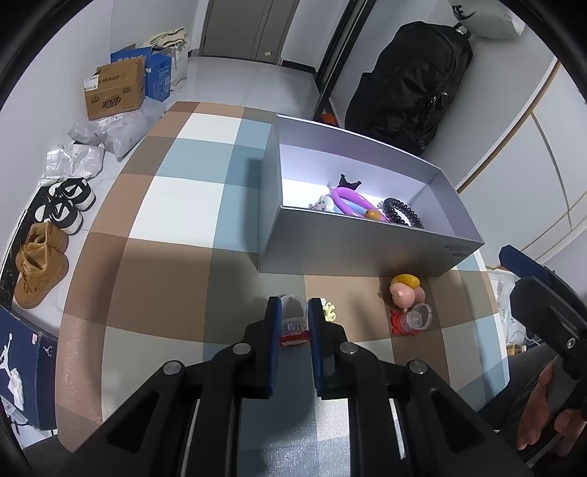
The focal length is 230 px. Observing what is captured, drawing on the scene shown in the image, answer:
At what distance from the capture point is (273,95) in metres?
1.261

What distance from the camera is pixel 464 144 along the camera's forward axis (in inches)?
13.87

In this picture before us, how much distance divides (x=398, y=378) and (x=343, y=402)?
68 mm

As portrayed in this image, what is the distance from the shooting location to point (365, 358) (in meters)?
0.072

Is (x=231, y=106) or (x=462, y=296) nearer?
(x=462, y=296)

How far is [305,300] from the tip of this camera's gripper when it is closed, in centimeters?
1.6

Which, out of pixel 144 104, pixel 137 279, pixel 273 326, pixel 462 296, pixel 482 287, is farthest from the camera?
pixel 144 104

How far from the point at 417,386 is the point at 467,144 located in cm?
52.7

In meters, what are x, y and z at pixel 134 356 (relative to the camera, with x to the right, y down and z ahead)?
(-0.090, 0.060, 0.094)

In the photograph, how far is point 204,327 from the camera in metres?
0.118

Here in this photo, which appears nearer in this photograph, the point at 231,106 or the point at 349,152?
the point at 349,152

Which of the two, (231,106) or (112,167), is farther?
(112,167)

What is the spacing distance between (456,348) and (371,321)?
0.105m

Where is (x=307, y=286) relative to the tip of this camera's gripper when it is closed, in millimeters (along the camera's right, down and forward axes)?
(10, -10, 20)

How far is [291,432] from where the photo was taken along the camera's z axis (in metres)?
0.098

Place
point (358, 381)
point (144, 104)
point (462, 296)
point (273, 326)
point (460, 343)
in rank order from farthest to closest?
point (144, 104), point (462, 296), point (460, 343), point (273, 326), point (358, 381)

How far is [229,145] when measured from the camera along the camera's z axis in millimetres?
206

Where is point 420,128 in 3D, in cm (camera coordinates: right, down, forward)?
(29.2, -27.8, 40.4)

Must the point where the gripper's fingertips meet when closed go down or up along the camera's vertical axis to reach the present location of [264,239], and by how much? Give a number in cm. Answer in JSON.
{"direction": "up", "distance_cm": 4.1}

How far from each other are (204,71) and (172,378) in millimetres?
2033

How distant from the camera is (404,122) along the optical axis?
410mm

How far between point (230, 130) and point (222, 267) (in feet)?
0.550

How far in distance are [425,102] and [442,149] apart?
13.0 centimetres

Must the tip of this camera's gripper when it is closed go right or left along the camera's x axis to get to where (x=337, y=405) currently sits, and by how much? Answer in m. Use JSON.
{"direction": "right", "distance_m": 0.027}

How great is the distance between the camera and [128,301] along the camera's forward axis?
0.108 m

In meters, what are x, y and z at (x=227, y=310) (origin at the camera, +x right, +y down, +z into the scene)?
(-0.039, 0.035, 0.127)

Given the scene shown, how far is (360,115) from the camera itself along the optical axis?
1.645 feet
